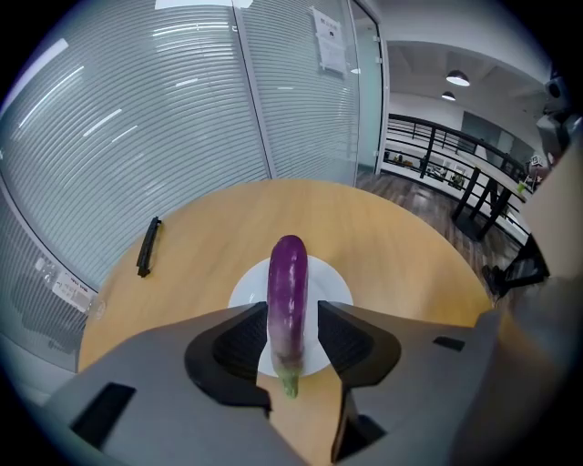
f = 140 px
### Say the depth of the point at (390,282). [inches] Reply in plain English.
Relative to the camera, the point at (390,282) sits at a depth of 6.5 in.

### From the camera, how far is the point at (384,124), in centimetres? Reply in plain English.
The distance between the lens and the point at (384,124) is 141.2 cm.

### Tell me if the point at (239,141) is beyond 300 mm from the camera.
yes

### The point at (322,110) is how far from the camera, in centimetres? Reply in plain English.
From the lens, the point at (322,110) is about 72.4 cm away.

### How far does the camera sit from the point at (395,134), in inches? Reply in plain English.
From the lens, the point at (395,134) is about 65.6 in away.

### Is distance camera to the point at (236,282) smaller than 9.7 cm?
no

